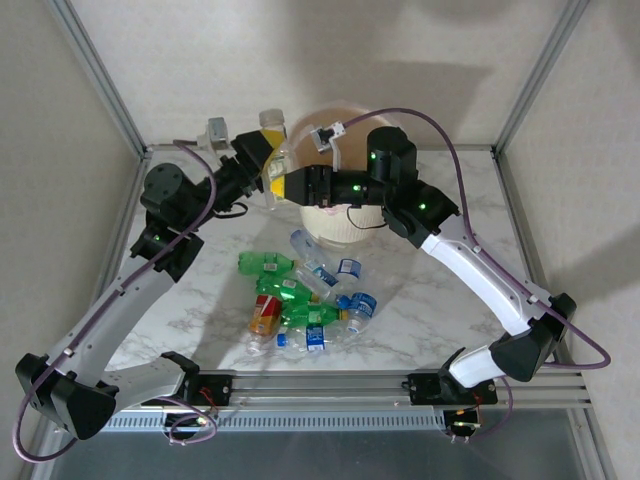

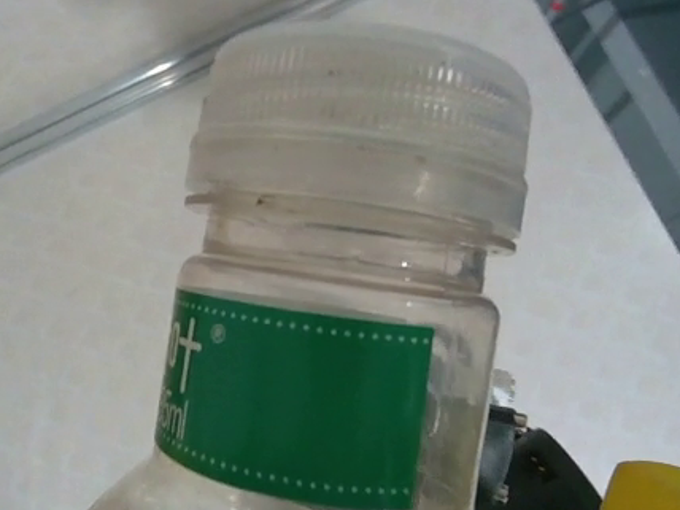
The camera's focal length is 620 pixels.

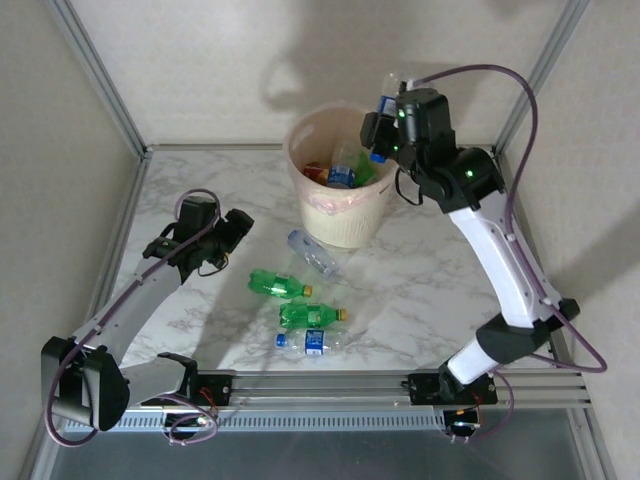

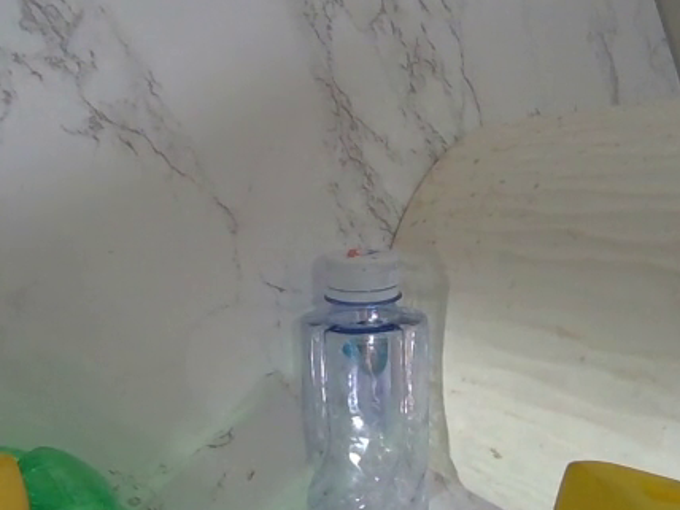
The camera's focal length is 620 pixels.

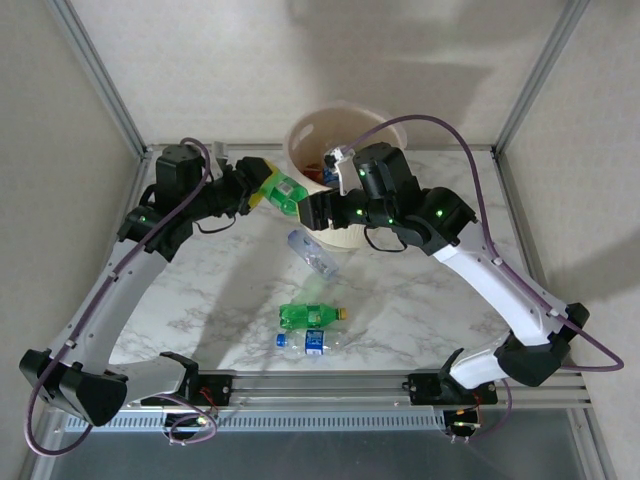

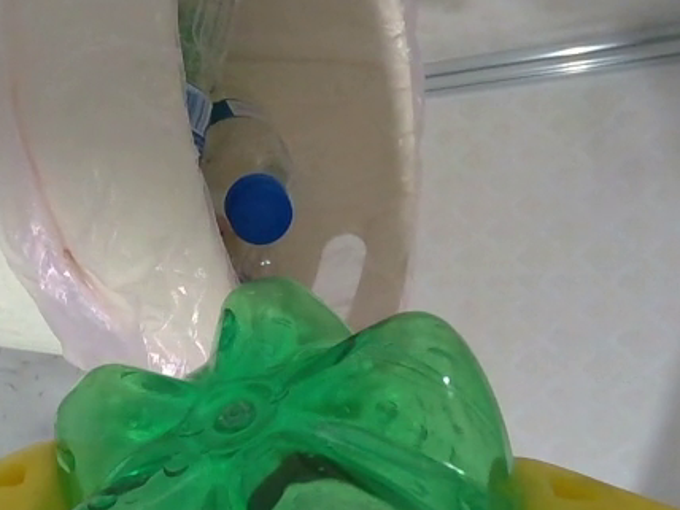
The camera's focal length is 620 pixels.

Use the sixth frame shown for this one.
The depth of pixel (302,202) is 40.3 cm.
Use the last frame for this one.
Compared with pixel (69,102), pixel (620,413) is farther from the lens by 54.4 cm.
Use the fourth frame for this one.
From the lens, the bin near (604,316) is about 23.3 cm away.
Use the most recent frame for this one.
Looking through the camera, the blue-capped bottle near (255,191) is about 28.5 cm away.
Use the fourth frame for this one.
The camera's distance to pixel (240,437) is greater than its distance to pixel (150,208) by 4.1 cm.
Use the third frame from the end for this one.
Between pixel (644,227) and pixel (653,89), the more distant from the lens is pixel (653,89).
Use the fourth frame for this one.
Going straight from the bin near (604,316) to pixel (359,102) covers 14.4 cm.
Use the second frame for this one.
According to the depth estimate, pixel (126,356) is 76.1 cm from the camera.
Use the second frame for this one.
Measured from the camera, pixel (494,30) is 83.8 cm away.
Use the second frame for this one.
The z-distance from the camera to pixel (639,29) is 298.4 cm.
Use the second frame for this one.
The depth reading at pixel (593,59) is 295.7 cm.
